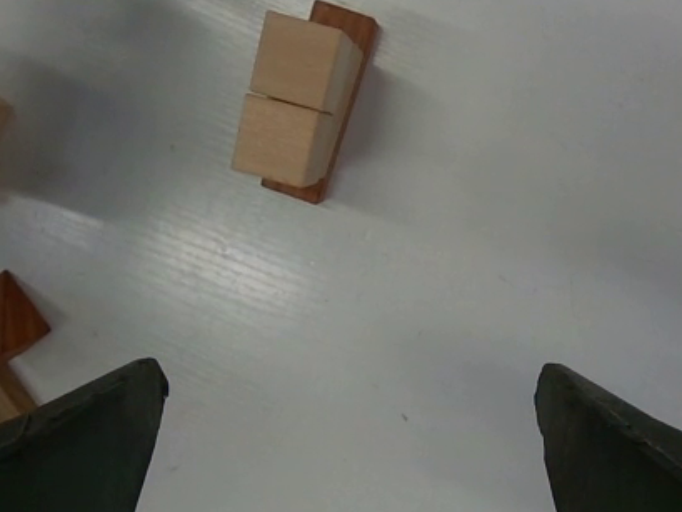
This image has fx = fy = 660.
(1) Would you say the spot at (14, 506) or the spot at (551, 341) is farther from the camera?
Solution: The spot at (551, 341).
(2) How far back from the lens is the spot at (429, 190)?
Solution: 323 millimetres.
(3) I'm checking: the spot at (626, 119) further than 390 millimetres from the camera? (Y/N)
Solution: N.
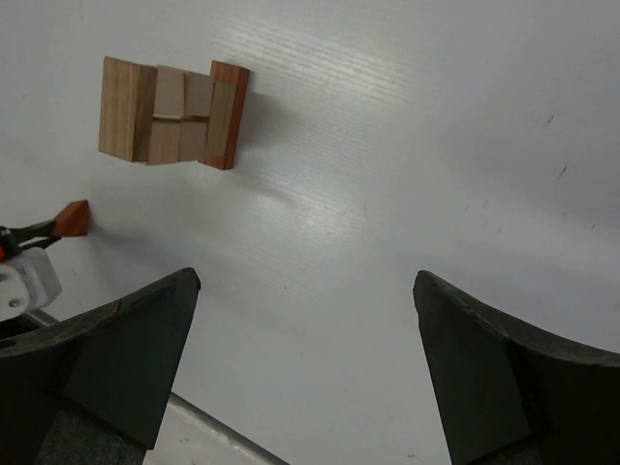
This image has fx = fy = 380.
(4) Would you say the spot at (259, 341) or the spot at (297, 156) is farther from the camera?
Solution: The spot at (259, 341).
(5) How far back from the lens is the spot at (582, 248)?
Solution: 265 millimetres.
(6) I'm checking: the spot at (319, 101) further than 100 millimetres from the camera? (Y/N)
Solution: Y.
